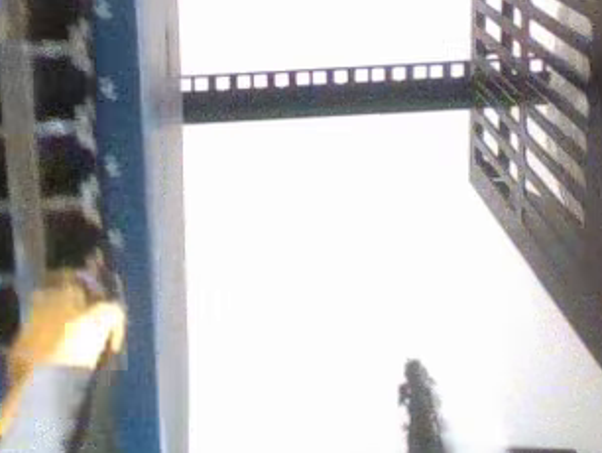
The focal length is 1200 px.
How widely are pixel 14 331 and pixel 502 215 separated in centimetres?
43.0

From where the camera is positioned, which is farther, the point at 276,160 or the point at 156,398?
the point at 276,160

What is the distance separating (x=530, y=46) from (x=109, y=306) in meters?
0.364

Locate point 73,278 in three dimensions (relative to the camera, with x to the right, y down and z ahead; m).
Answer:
(-0.041, 0.009, 0.216)

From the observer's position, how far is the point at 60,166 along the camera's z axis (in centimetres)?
20.8

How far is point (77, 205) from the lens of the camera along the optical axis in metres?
0.211

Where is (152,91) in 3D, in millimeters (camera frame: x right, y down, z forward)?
(-27, -25, 219)

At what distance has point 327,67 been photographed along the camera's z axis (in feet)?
3.202

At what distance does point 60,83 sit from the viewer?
0.203m

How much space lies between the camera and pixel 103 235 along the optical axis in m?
0.214

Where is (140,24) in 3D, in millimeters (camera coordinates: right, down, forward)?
(-28, -35, 203)

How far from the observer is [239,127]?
0.990 meters

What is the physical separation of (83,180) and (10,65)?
0.078 ft

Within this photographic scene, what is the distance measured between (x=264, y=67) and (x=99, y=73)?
782 mm

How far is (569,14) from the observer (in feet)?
1.560

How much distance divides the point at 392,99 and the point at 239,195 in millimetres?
149

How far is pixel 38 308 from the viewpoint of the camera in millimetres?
213

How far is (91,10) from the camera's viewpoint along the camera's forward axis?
0.651ft

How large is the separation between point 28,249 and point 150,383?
1.33 inches

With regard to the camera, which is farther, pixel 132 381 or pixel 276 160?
pixel 276 160
